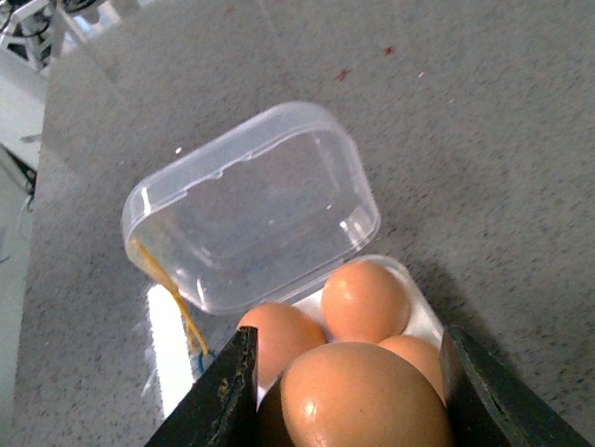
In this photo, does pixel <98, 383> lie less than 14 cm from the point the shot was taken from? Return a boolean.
False
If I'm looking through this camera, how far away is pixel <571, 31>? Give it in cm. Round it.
That's 34 cm.
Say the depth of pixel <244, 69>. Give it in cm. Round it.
Close to 50 cm.
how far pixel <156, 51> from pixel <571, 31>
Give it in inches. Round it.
roughly 19 in
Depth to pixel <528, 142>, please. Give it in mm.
Approximately 296 mm.
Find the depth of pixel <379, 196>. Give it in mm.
Roughly 317 mm.
